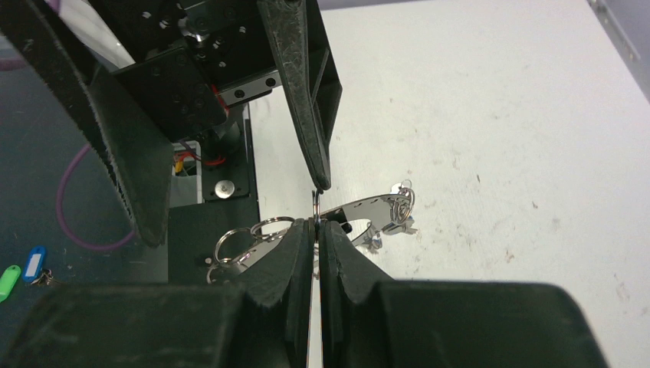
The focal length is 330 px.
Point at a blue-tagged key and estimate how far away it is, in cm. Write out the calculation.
Pixel: (37, 254)
Edges: (28, 282), (40, 246)
Size in the image = √((40 - 28)² + (282 - 246)²) = 38 px
Physical size ≈ 5.0 cm
Depth = focal length · physical size / size in the image = 330 · 5.0 / 38 = 43.4 cm
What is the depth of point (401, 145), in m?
0.55
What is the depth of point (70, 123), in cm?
55.0
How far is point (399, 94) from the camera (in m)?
0.58
